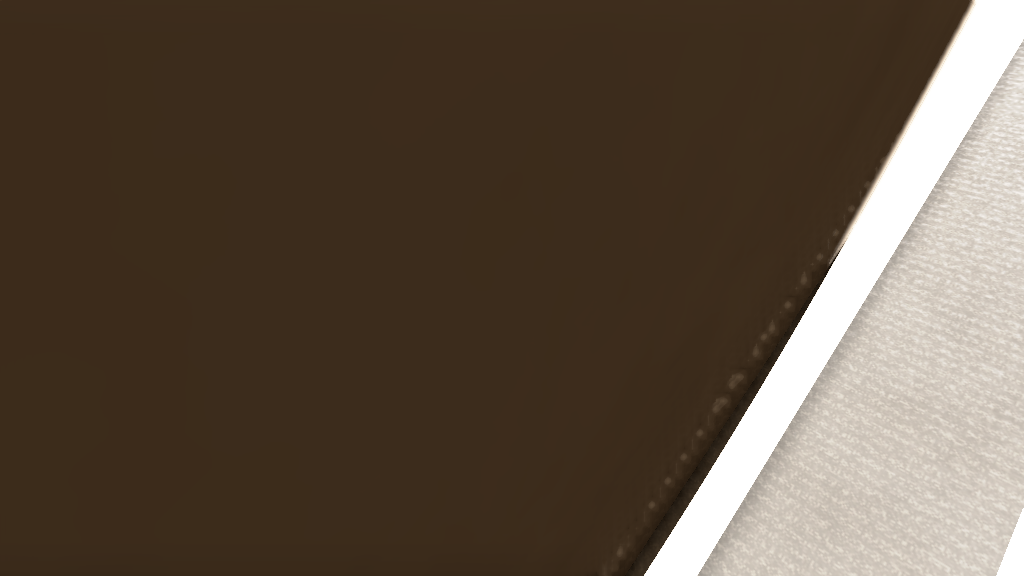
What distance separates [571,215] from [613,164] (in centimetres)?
3.0

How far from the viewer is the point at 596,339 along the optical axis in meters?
0.265

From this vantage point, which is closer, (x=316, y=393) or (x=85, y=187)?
(x=85, y=187)

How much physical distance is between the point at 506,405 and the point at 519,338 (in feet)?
0.131

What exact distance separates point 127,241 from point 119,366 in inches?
1.07

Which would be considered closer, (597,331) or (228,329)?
(228,329)

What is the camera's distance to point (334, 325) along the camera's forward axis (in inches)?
4.95

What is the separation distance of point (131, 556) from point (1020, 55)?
2.171 meters

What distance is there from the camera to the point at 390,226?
0.410 ft

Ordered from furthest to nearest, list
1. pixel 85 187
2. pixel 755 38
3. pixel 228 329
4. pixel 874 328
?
pixel 874 328 → pixel 755 38 → pixel 228 329 → pixel 85 187

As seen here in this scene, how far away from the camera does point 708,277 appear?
0.380 m

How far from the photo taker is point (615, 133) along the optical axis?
0.606ft

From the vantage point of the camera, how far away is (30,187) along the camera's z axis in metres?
0.072

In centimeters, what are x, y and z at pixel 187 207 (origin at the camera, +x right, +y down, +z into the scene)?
(-6.3, -1.6, 8.8)

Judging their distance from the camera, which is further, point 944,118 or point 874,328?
point 874,328

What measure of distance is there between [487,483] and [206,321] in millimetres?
182

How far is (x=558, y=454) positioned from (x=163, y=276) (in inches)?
10.35

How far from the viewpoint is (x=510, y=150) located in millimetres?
145

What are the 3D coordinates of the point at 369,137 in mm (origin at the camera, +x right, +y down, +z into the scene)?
(-34, -36, 109)

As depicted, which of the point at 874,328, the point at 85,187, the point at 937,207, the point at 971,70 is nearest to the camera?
the point at 971,70

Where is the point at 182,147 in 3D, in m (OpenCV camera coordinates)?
(-0.061, -0.026, 0.084)

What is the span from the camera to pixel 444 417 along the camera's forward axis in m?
0.186

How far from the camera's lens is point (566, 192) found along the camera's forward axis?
17.8cm
